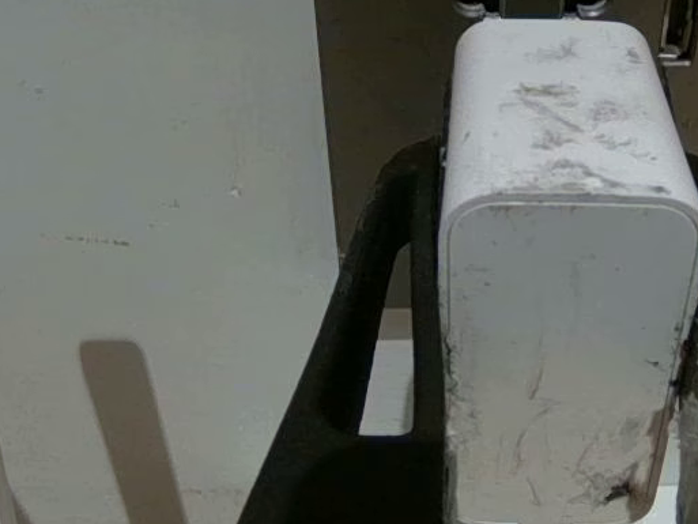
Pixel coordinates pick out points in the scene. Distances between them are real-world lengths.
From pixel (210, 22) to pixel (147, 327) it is 7.2 cm.
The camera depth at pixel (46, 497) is 23.3 cm.
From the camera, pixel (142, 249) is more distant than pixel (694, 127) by 3.9 cm.
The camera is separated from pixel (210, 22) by 15.3 cm.
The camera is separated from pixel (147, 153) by 17.0 cm.
